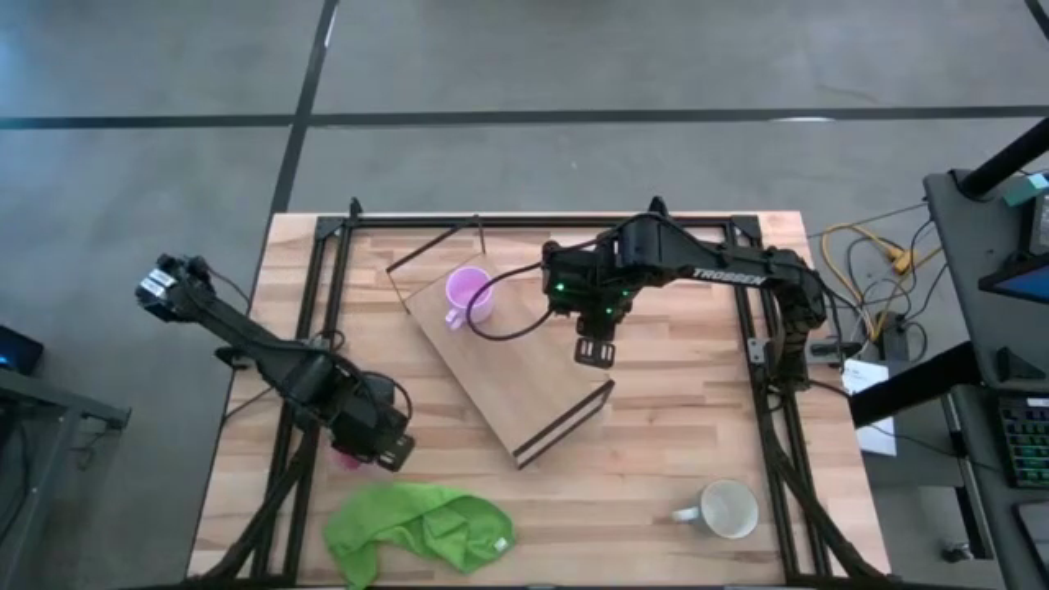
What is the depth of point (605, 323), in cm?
76.9
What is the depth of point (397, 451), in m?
0.744
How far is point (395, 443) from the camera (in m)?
0.753
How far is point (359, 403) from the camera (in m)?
0.660
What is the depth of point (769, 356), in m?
0.903
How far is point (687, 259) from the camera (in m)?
0.612
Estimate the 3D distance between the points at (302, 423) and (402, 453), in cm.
17.1
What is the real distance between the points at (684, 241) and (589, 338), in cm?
19.8
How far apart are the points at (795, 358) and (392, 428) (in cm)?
64.9
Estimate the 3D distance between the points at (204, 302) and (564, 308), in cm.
46.0
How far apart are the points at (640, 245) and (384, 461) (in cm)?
46.3
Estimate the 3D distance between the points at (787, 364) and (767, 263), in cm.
32.9
